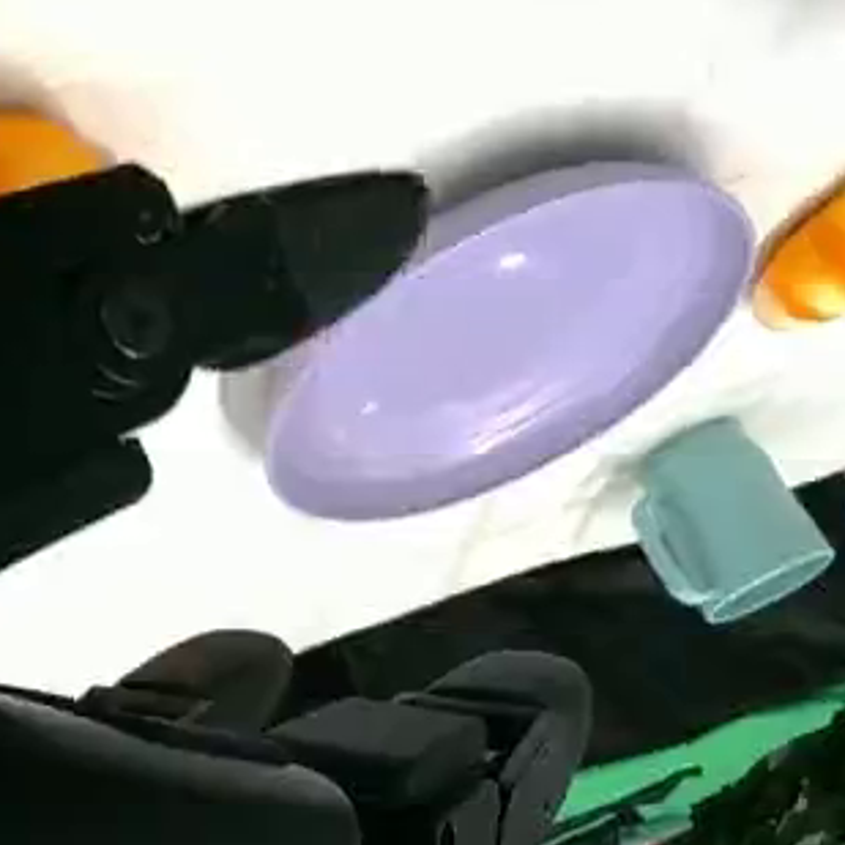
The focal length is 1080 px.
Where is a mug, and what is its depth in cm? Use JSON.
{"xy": [728, 540], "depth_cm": 57.3}
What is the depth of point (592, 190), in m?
0.312
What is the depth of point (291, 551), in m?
0.524
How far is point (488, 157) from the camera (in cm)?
32.1
